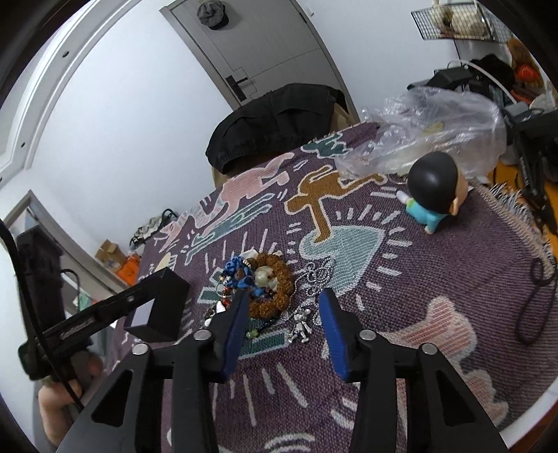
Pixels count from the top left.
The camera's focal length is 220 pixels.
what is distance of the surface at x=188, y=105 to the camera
1.332 meters

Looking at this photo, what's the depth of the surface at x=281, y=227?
0.348 meters

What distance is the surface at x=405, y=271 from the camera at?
0.194 meters

